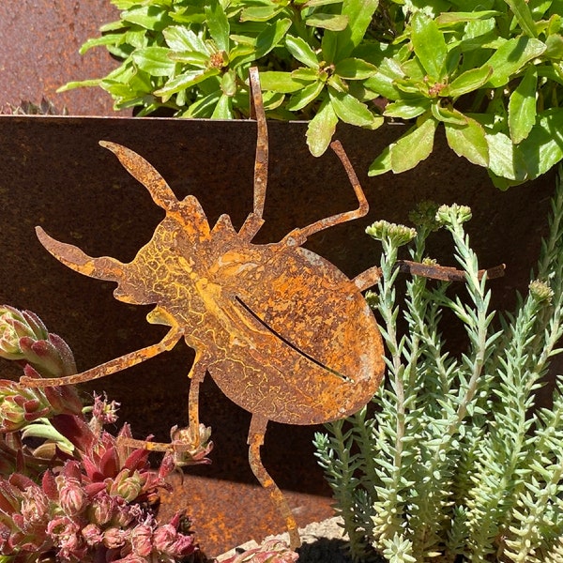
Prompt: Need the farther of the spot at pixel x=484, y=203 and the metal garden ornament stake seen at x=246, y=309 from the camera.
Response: spot at pixel x=484, y=203

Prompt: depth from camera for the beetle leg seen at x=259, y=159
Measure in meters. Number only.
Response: 0.510

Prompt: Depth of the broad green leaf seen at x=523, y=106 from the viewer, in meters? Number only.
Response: 0.520

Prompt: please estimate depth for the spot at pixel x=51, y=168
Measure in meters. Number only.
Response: 0.555

